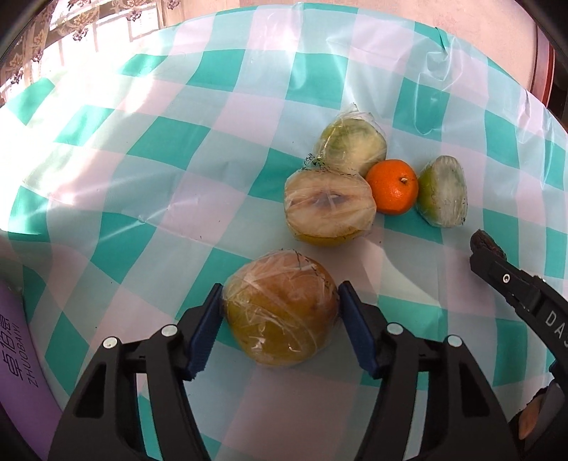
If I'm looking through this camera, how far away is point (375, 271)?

Roughly 138 millimeters from the viewpoint.

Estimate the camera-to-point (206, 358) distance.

Roughly 78 millimeters.

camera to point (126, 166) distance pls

About 135 millimeters.

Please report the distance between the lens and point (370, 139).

Point (370, 139) sits about 153 millimeters away.

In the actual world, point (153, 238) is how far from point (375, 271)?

Around 171 millimeters, point to point.

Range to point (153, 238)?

That's 157 millimeters.

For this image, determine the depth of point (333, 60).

Around 158 millimeters.

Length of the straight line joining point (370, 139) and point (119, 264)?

~227 millimeters

